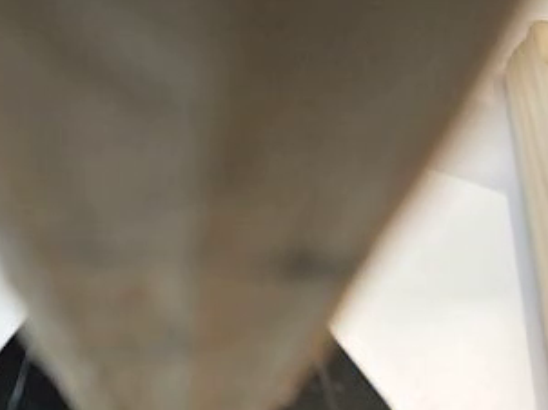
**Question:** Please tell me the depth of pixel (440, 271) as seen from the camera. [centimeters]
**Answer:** About 18.0 cm

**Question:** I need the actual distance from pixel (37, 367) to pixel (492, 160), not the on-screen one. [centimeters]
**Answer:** About 18.3 cm

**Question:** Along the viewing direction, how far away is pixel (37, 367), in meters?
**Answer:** About 0.061 m

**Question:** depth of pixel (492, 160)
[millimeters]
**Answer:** About 209 mm

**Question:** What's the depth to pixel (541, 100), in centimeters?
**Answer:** About 20.0 cm

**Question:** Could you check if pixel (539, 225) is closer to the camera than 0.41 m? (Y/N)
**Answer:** Y

